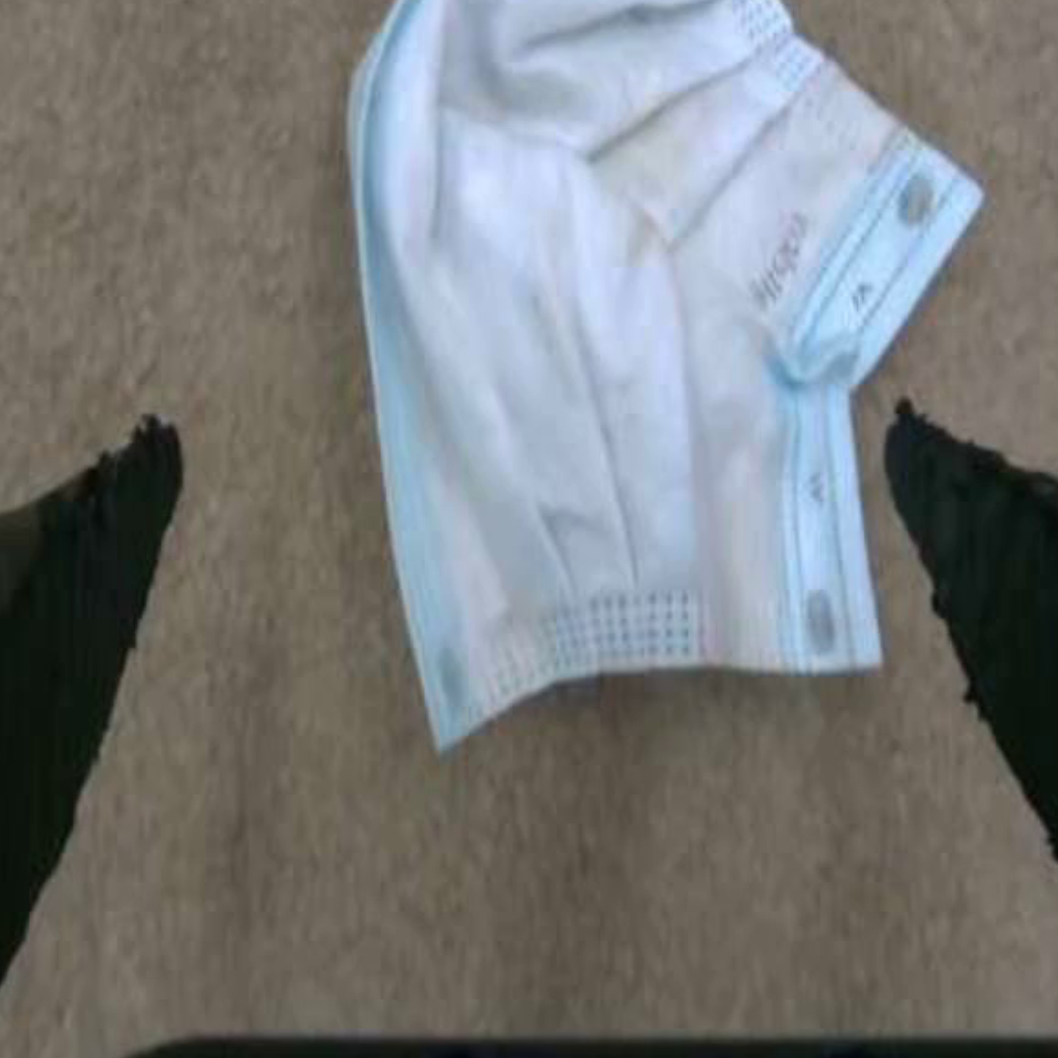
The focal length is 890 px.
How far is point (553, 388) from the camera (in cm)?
15.1
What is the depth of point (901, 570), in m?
0.166
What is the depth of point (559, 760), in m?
0.159
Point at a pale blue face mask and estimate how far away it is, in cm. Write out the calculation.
Position in the image: (614, 330)
Endpoints: (363, 293), (975, 216)
Size in the image = sqrt((975 - 363)^2 + (293 - 216)^2) = 617 px
Physical size ≈ 11.4 cm
Distance = focal length * physical size / size in the image = 890 * 11.4 / 617 = 16.4 cm
